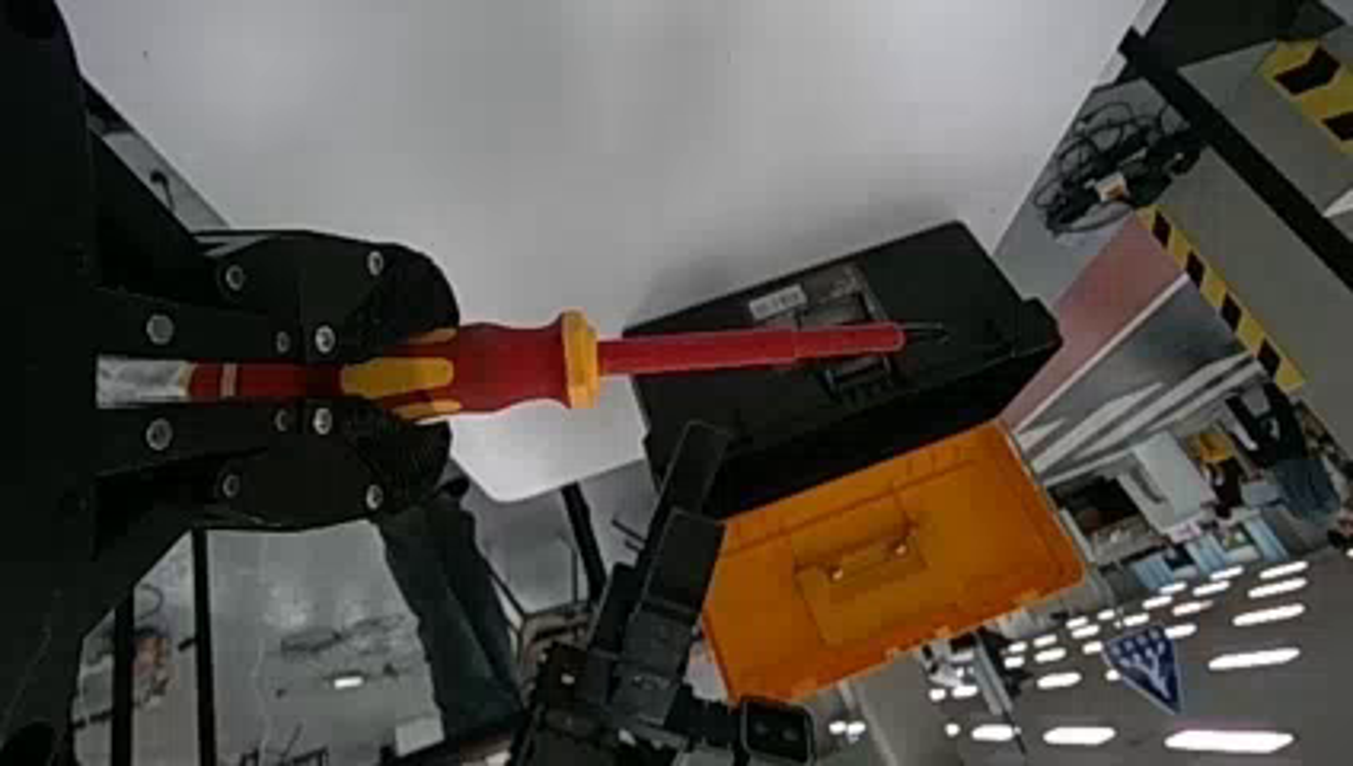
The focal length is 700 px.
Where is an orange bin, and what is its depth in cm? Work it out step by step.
Pixel: (898, 553)
Endpoints: (705, 632), (1046, 496)
Size in the image = sqrt((1046 - 705)^2 + (632 - 496)^2) = 367 px
Physical size: about 36.6 cm
Depth = focal length * physical size / size in the image = 700 * 36.6 / 367 = 69.8 cm
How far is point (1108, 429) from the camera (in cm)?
600.1
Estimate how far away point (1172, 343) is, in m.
4.295
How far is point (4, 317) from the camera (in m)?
0.075
